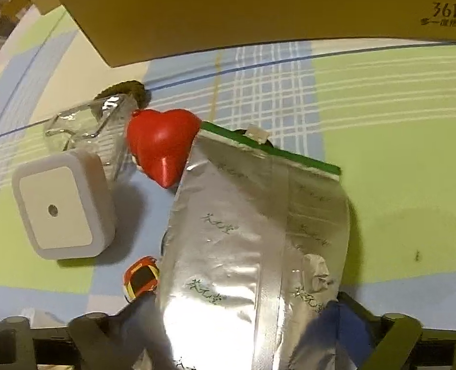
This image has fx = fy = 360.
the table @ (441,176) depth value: 17.5 centimeters.
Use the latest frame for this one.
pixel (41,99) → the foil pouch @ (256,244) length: 33.3 centimeters.
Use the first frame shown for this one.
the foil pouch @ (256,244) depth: 12.9 centimeters.
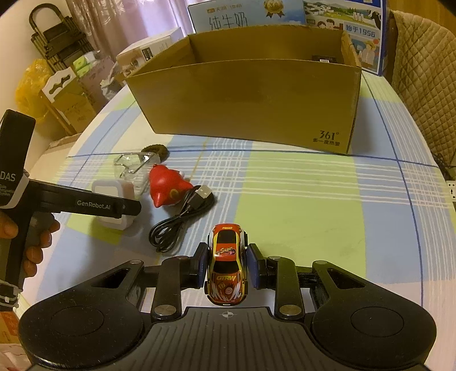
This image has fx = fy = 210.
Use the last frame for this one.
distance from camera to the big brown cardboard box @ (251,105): 24.9 centimeters.
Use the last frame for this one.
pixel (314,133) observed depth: 24.8 centimeters.
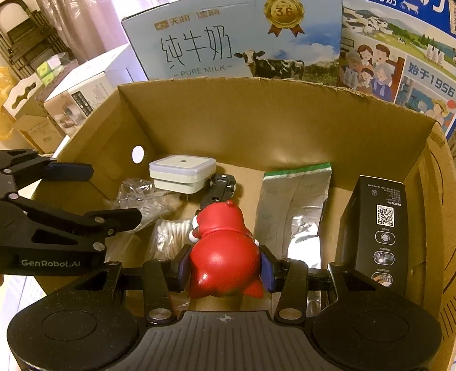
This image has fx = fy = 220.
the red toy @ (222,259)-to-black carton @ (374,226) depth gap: 2.0 centimeters.
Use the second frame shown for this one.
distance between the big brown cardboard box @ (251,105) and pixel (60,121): 146.5 centimeters.
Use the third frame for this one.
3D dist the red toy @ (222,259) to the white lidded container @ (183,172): 13.2 centimeters.
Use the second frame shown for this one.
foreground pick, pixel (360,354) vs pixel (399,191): Pixel (360,354).
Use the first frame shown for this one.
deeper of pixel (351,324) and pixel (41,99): Pixel (41,99).
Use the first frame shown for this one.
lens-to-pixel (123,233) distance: 22.3 centimeters.
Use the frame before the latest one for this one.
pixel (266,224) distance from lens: 22.4 centimeters.
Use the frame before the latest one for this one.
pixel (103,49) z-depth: 126.4 centimeters.
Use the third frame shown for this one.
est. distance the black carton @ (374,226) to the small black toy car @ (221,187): 15.7 centimeters.
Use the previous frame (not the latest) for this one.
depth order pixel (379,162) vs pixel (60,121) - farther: Pixel (60,121).
